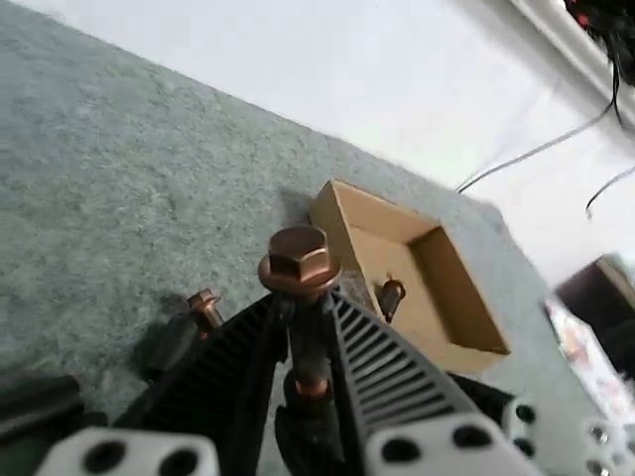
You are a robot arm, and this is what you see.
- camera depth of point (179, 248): 11 inches.
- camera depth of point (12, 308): 8 inches.
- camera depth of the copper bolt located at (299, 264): 4 inches.
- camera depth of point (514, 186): 27 inches.
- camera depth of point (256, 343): 4 inches.
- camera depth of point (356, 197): 16 inches.
